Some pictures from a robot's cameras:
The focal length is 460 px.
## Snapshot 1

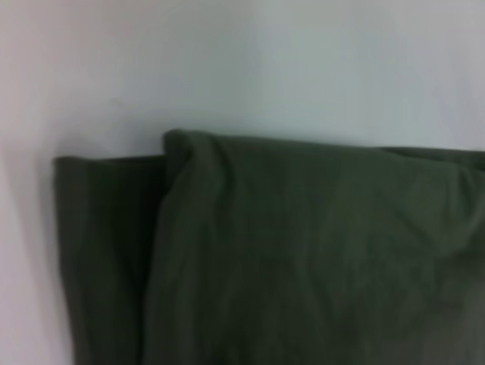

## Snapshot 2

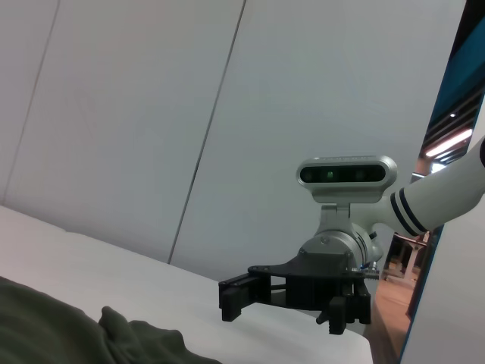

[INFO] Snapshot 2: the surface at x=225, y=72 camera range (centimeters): 87.4
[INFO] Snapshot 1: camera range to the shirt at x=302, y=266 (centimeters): 22.9
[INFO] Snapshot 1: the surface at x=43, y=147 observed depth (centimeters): 17.3
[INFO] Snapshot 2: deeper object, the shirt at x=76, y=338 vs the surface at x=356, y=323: surface at x=356, y=323
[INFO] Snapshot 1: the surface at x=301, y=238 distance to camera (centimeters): 22.5
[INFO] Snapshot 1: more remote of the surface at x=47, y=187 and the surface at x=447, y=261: surface at x=447, y=261
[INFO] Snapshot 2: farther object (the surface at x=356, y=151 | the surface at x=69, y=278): surface at x=356, y=151
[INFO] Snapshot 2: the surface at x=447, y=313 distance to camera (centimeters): 202.3
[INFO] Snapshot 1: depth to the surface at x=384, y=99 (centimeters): 33.8
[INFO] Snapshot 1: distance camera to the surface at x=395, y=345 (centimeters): 28.1
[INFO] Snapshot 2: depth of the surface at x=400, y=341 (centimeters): 238.7
